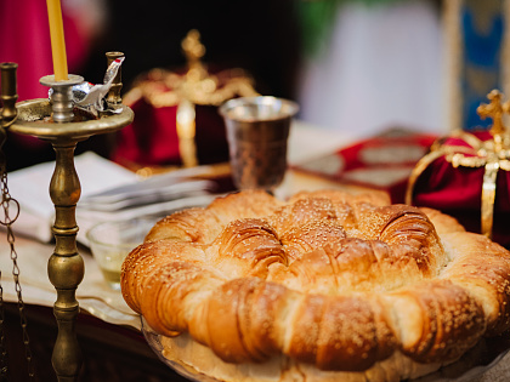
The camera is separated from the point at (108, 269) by 110.9 centimeters.
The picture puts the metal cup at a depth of 122.9 centimeters.
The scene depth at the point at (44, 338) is 113.6 centimeters.
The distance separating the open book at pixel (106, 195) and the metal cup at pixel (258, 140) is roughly 17.6 centimeters.
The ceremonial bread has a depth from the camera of 91.8 centimeters.
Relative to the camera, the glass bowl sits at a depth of 112.0 centimeters.
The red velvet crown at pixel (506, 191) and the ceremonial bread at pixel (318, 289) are 28.4 centimeters apart.
